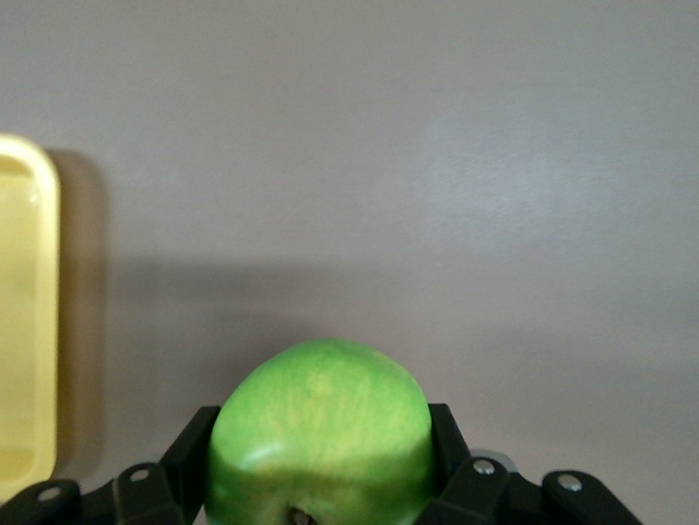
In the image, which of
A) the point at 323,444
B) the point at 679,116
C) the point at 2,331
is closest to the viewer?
the point at 323,444

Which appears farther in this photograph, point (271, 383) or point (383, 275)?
point (383, 275)

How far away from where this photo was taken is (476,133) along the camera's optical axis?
30.0 cm

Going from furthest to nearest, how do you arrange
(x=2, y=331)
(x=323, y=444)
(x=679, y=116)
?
(x=2, y=331) > (x=679, y=116) > (x=323, y=444)

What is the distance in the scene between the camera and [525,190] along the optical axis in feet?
0.99

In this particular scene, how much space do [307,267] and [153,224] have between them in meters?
0.12

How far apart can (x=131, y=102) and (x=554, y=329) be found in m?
0.35

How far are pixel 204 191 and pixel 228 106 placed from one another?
0.210ft

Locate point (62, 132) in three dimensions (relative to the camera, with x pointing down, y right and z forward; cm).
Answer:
(-9.8, -21.6, 31.2)

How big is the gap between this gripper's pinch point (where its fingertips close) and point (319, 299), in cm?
15.4

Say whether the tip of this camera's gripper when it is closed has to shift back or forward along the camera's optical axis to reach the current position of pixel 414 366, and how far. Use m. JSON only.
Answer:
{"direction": "forward", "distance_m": 0.151}

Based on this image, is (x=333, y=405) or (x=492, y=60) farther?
(x=492, y=60)

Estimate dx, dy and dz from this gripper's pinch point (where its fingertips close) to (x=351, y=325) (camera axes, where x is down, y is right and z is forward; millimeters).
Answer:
(-14, 10, 151)

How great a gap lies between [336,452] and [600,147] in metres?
0.29

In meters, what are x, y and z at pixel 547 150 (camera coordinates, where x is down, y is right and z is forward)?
(-0.081, 0.139, 0.299)

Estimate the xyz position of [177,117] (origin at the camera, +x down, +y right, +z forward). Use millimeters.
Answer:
(-107, -128, 307)

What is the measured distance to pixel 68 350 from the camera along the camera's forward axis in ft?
1.07

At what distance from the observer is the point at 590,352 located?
0.31 m

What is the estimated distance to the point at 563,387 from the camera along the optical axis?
0.31 metres

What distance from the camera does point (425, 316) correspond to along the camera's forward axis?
31.2 cm

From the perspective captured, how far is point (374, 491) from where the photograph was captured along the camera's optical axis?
0.11 meters

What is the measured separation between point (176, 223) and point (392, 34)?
208mm

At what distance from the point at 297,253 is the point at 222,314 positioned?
0.07 metres

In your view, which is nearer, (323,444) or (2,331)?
(323,444)

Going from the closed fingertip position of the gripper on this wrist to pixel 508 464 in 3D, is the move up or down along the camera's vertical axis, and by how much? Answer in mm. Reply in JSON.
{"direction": "down", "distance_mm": 92}

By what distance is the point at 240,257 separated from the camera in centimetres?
31.4

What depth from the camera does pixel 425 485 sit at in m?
0.12
